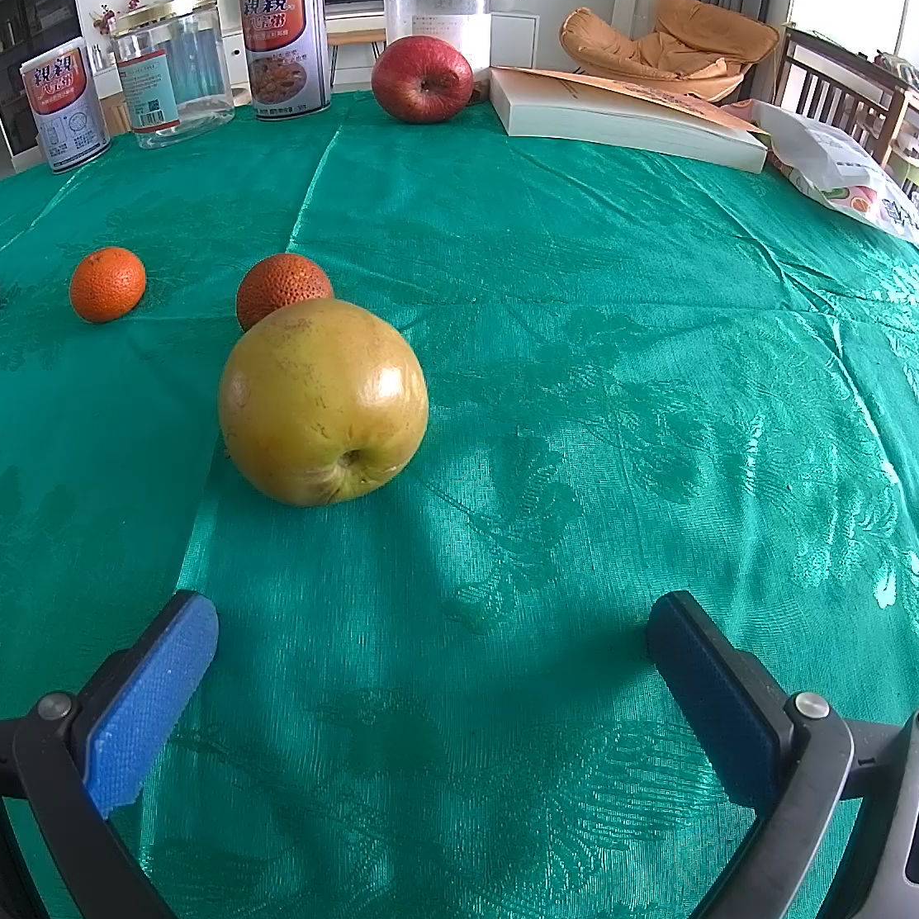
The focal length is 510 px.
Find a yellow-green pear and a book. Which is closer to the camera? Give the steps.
Yellow-green pear: at (324, 401), depth ≈ 10.0 cm
Book: at (621, 113), depth ≈ 26.6 cm
Depths: 10.0 < 26.6
Closer: yellow-green pear
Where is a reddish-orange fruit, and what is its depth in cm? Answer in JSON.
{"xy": [281, 287], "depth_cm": 14.0}
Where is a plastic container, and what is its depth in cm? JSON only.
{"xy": [438, 15], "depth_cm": 26.6}
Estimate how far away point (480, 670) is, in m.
0.103
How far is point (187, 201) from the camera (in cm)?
23.7
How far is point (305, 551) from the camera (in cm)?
12.0
